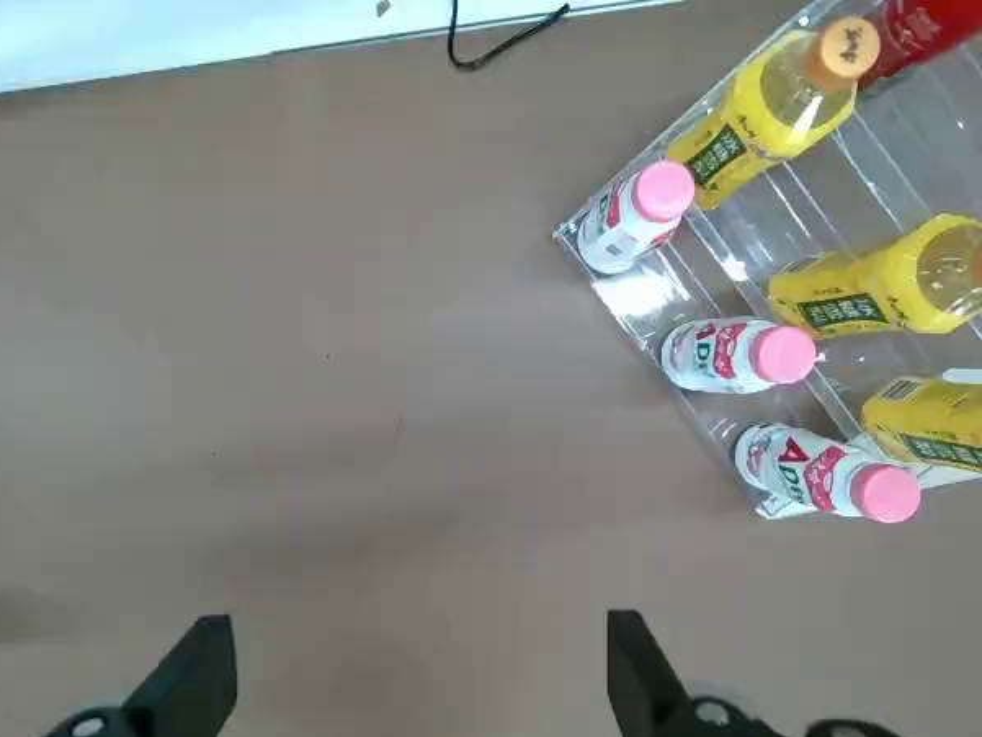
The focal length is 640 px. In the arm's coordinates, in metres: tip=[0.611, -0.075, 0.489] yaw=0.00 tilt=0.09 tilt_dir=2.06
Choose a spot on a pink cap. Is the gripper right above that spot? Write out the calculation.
Pink cap: at (886, 491)
Going straight down, the gripper lands at: (474, 431)
Offset right in the image ≈ 0.284 m
Offset up in the image ≈ -0.024 m
Image right, in the arm's axes = (cos(yaw), sin(yaw)) = (cos(0.00), sin(0.00)) = (1.000, 0.000)
Image up, in the arm's axes = (-sin(yaw), cos(yaw)) = (0.000, 1.000)
Move = offset right * image right + offset up * image up = 0.284 * (1.000, 0.000) + (-0.024) * (0.000, 1.000) = (0.284, -0.024) m
New position = tip + move = (0.611, -0.075) + (0.284, -0.024) = (0.895, -0.099) m
Length of the move = sqrt(0.284^2 + (-0.024)^2) = 0.285 m
Lined up (within 0.02 m)? 0.285 >= 0.02, so no
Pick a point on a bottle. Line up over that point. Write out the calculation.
Bottle: at (791, 93)
Going straight down, the gripper lands at: (474, 431)
Offset right in the image ≈ 0.183 m
Offset up in the image ≈ 0.211 m
Image right, in the arm's axes = (cos(yaw), sin(yaw)) = (cos(0.00), sin(0.00)) = (1.000, 0.000)
Image up, in the arm's axes = (-sin(yaw), cos(yaw)) = (0.000, 1.000)
Move = offset right * image right + offset up * image up = 0.183 * (1.000, 0.000) + 0.211 * (0.000, 1.000) = (0.183, 0.211) m
New position = tip + move = (0.611, -0.075) + (0.183, 0.211) = (0.794, 0.136) m
Length of the move = sqrt(0.183^2 + 0.211^2) = 0.279 m
Lined up to begin with (within 0.02 m)? 0.279 >= 0.02, so no
